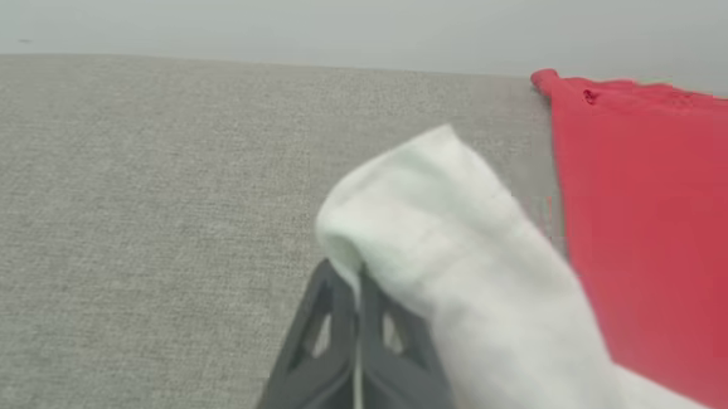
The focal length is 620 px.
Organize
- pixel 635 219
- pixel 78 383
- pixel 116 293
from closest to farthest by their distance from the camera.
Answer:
pixel 78 383, pixel 116 293, pixel 635 219

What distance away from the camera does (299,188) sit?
26.9cm

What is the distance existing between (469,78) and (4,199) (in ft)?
0.867

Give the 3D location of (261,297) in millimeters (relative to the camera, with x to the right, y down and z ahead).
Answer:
(-35, 32, 213)

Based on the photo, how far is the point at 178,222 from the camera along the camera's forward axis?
248 mm

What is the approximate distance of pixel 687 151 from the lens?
12.18 inches

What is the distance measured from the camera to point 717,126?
0.329m

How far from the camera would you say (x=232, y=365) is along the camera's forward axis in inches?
7.44

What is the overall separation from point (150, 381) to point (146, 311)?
0.098 feet

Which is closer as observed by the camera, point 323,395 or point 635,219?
point 323,395

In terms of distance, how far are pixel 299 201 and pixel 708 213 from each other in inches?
7.05

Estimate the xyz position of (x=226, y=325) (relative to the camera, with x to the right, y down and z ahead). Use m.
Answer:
(-0.045, 0.039, 0.202)

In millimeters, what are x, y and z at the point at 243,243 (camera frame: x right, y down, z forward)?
(-46, 15, 237)

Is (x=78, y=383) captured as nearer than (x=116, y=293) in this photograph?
Yes

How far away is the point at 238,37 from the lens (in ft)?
1.920

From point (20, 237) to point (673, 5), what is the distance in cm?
53.4

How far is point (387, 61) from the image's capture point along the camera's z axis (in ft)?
1.916

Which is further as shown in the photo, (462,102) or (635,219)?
(462,102)

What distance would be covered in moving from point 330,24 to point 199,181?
1.109 feet

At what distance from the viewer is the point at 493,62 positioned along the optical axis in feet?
1.886

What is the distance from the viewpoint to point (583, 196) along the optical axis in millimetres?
272

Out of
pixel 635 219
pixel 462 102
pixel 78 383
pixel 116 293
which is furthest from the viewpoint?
pixel 462 102

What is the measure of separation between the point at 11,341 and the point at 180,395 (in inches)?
2.40
